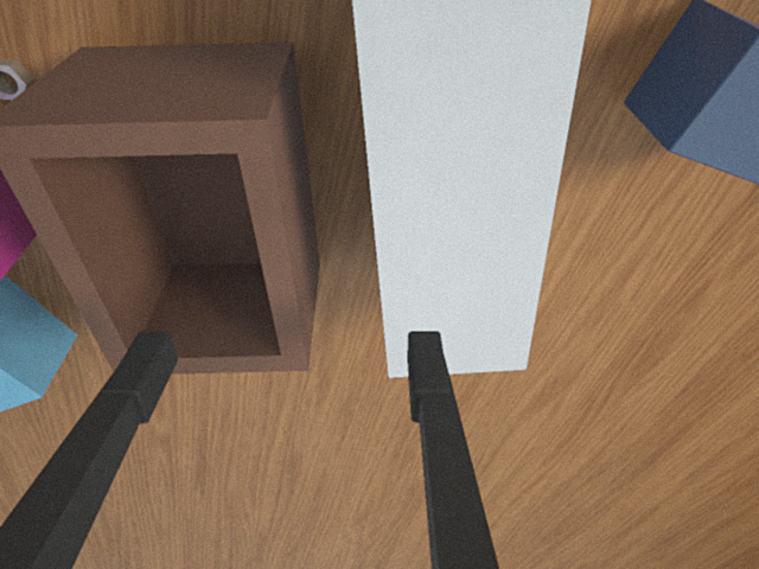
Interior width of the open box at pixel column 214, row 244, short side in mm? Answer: 44
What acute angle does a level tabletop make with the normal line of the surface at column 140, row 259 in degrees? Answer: 0
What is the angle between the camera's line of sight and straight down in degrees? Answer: 41
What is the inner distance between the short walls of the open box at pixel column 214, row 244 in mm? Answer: 65
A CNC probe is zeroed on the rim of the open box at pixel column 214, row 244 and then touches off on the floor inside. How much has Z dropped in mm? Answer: 43
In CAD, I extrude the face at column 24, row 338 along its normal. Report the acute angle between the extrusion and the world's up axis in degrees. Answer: 90
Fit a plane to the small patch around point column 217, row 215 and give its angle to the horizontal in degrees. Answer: 0
